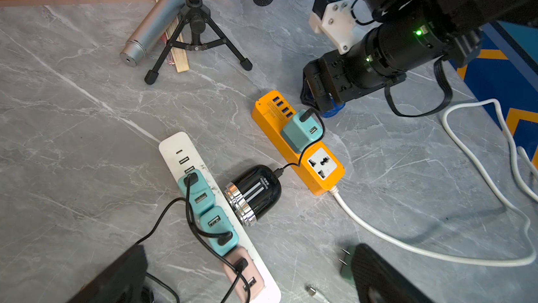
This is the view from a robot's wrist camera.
<question>Give me the fingertip distance to the silver metal cylinder near (x=141, y=42). Reply in plain English.</question>
<answer>Measured at the fingertips, my distance to the silver metal cylinder near (x=141, y=42) is 32.7 cm.</answer>
<question>Along the gripper's pointing direction, how far is the fingertip plane from the tripod? Reply in plain English.</question>
<answer>Ignoring sideways offset, the tripod is ahead of the fingertips along the tool axis by 28.0 cm.</answer>
<question>Identify whether the tripod is left or right of the gripper in the image. Reply in plain English.</question>
<answer>In the photo, the tripod is found to the left of the gripper.</answer>
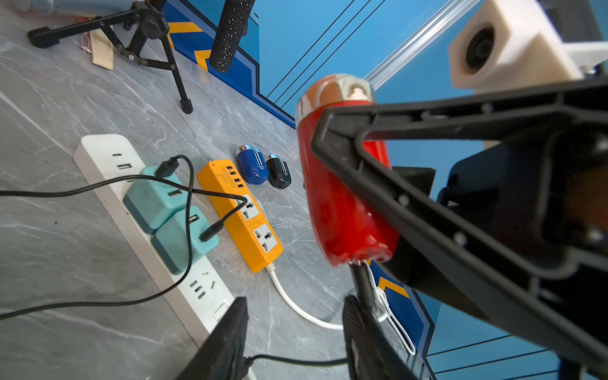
<question>Give me the fingertip distance to the white power strip. Reply in plain English.</question>
<answer>Measured at the fingertips, my distance to the white power strip is 22.2 cm.</answer>
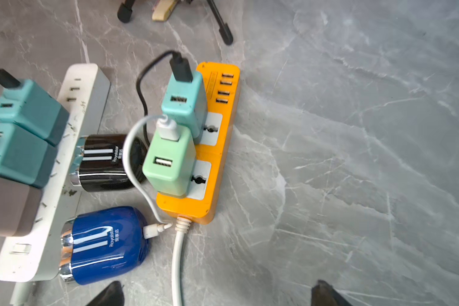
<question>Give me the fingertip distance to the green adapter near (x=171, y=156). Reply in plain English.</question>
<answer>Measured at the fingertips, my distance to the green adapter near (x=171, y=156) is 8.3 cm.</answer>
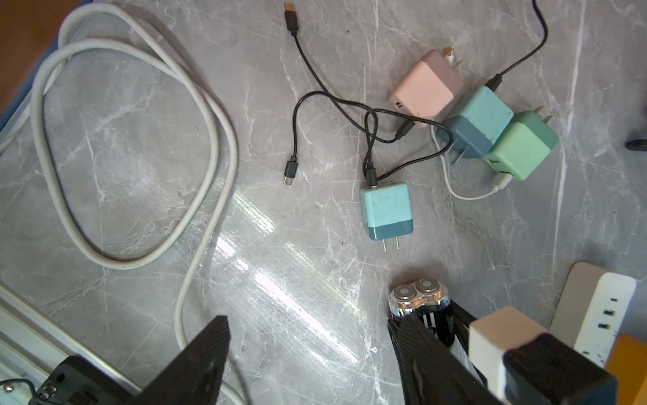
<question>Give me the fingertip distance to the teal charger near (x=387, y=213). Reply in plain English.</question>
<answer>Measured at the fingertips, my distance to the teal charger near (x=387, y=213) is 13.2 cm.</answer>
